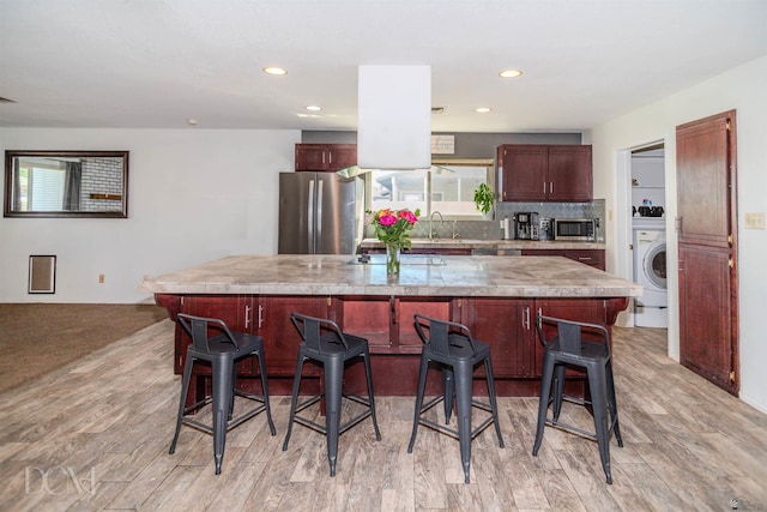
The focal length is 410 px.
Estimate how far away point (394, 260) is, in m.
2.584
